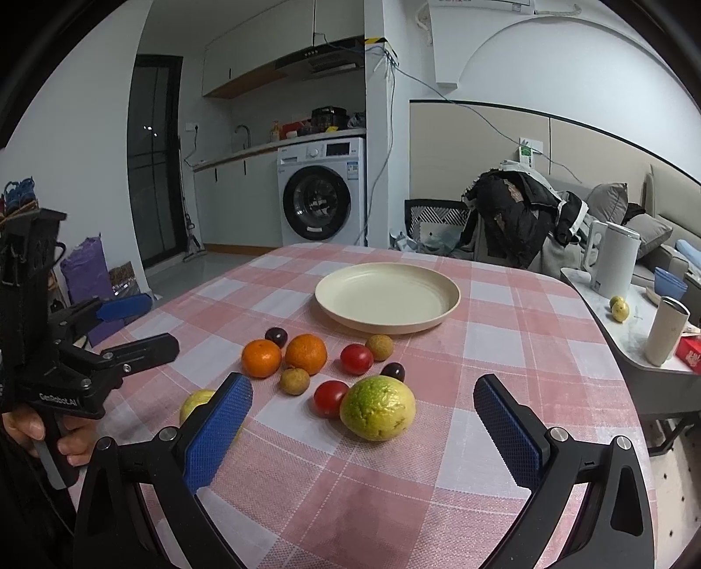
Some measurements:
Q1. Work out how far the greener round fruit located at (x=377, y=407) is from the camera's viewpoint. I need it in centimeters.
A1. About 17.0 centimeters from the camera.

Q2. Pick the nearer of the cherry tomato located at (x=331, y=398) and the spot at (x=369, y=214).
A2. The cherry tomato located at (x=331, y=398) is nearer the lens.

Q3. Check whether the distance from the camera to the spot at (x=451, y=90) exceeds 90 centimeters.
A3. Yes.

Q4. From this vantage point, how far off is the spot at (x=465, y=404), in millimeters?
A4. 217 millimeters or so.

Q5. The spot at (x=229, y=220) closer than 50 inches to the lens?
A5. No.

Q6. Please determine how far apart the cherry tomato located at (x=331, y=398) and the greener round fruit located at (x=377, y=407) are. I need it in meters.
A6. Approximately 0.050 meters.

